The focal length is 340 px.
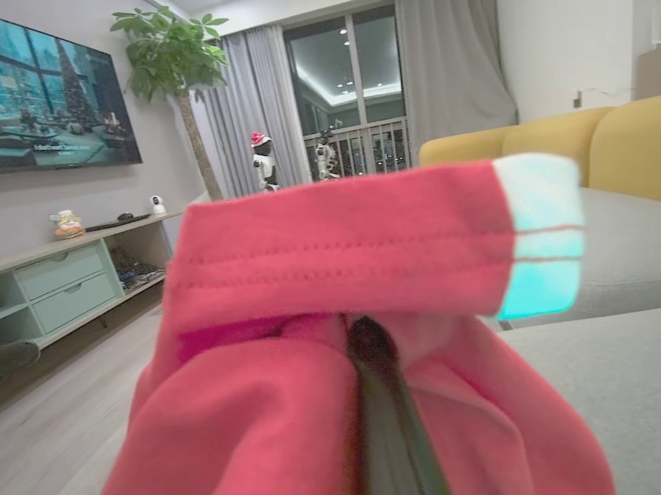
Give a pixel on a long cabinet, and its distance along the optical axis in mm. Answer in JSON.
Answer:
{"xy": [60, 282], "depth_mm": 1560}

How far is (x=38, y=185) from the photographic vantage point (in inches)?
72.58

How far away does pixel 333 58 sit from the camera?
3.880m

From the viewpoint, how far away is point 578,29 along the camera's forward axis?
2028mm

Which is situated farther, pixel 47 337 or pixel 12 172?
pixel 12 172

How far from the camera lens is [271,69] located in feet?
11.958

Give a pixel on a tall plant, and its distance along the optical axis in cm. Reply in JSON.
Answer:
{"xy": [170, 48], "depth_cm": 261.7}

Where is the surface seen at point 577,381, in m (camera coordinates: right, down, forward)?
(0.273, 0.148, 0.367)

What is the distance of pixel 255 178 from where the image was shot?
12.187ft

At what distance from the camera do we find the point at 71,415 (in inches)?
46.67

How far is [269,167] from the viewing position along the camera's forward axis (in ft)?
11.749

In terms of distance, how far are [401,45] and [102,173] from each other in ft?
9.721

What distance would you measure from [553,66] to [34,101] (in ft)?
10.608

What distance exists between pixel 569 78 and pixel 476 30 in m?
1.478

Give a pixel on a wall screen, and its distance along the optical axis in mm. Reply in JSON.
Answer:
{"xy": [19, 97], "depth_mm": 1718}

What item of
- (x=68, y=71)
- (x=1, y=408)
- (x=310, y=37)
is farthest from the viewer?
(x=310, y=37)

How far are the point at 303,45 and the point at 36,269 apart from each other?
11.677ft

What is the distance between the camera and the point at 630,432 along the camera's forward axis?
0.950 ft

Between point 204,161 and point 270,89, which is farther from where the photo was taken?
point 270,89

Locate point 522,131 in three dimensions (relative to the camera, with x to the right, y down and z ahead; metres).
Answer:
(1.314, -0.792, 2.291)
